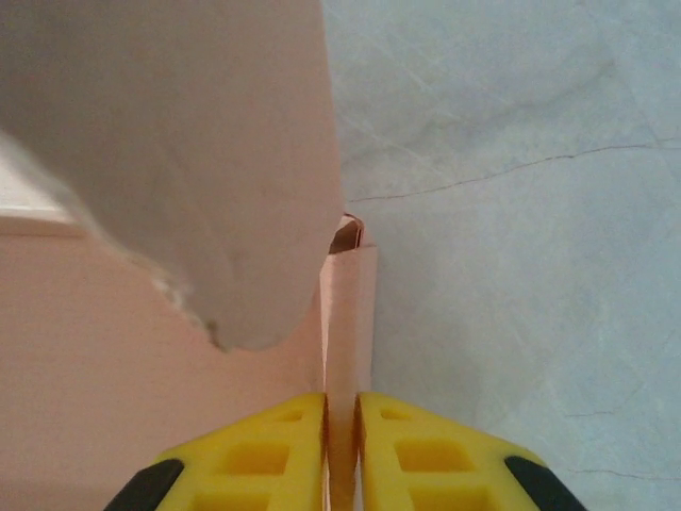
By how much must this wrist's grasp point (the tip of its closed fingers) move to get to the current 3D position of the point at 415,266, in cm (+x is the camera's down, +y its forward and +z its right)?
(-3.2, 2.7, 2.1)

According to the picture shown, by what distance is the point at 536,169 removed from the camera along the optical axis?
115 mm

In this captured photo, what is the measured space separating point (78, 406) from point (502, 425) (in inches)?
5.32

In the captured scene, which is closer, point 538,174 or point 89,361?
point 538,174

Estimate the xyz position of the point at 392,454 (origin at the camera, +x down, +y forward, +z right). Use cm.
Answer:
(3.1, 6.5, 0.9)

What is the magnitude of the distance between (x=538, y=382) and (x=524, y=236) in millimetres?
41

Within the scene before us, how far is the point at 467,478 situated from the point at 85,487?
136 millimetres

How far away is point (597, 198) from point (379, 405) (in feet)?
0.274

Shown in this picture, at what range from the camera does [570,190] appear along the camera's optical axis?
11.4cm

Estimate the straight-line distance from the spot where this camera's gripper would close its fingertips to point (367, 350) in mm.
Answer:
30

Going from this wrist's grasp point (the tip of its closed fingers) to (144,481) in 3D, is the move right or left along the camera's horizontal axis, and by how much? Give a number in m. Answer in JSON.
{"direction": "left", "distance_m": 0.029}

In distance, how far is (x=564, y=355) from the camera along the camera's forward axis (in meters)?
0.116

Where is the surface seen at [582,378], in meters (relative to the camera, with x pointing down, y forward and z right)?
(0.034, 0.115, 0.069)

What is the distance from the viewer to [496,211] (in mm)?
117

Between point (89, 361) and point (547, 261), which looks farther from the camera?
point (89, 361)

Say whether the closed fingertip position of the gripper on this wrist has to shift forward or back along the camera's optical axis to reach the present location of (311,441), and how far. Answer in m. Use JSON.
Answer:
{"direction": "back", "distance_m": 0.024}

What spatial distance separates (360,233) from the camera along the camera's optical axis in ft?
0.382

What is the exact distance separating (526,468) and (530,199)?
0.252ft

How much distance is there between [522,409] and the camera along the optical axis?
0.385ft

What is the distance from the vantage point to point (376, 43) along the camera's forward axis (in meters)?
0.119

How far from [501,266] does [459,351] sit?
27 mm

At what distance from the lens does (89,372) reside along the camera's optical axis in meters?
0.138

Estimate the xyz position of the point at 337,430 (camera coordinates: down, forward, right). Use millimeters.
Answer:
(36, 87, 0)

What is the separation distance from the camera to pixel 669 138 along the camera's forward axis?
0.111 meters
